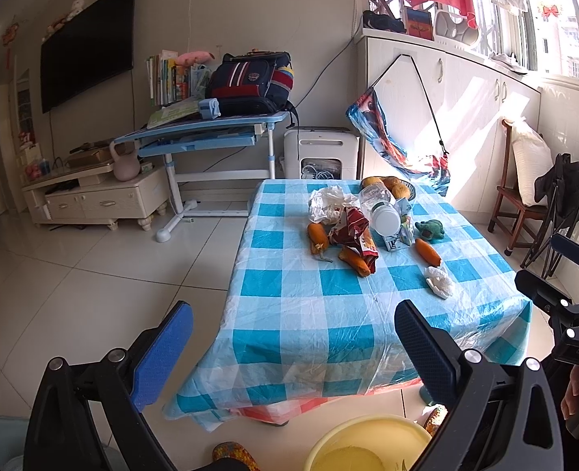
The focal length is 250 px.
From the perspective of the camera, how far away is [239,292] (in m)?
0.331

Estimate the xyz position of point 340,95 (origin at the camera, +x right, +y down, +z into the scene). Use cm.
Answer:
(27.4, -75.2, 118.2)

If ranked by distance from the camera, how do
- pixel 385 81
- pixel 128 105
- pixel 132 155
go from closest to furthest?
pixel 385 81
pixel 132 155
pixel 128 105

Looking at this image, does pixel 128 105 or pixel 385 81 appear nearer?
pixel 385 81

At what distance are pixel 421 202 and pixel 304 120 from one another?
0.936 meters

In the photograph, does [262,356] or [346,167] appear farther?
[346,167]

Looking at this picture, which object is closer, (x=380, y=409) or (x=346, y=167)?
(x=380, y=409)

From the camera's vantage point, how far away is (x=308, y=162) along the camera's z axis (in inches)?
46.82

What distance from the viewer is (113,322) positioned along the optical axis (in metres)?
0.760

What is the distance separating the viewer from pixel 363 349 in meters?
0.264

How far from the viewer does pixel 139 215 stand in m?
1.229

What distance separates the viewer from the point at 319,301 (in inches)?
12.43

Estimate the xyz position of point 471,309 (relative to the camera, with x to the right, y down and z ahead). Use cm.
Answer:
(25.1, 10.3, 26.9)

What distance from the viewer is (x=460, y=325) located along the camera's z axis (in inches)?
10.14

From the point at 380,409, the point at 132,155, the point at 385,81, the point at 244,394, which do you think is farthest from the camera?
the point at 132,155

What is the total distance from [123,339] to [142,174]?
0.922 metres

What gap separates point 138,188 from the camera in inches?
45.08

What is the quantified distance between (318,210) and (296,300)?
7.43 inches

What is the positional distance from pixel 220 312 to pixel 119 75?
1.640 metres

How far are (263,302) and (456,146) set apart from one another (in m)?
1.272

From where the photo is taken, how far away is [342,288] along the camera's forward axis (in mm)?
334

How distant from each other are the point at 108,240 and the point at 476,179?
219.2 centimetres

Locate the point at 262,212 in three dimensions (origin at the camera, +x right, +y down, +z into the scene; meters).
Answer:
(-0.056, -0.048, 0.524)
